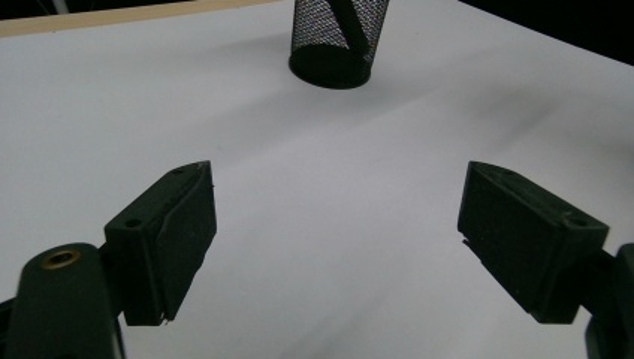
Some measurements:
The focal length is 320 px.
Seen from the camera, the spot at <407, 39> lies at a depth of 41.6 centimetres.
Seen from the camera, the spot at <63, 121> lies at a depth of 22.3 centimetres.
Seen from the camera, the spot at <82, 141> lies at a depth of 21.1 centimetres.
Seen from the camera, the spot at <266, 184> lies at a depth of 20.7 centimetres.
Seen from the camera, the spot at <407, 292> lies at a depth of 16.7 centimetres.
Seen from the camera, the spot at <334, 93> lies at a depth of 29.7 centimetres.
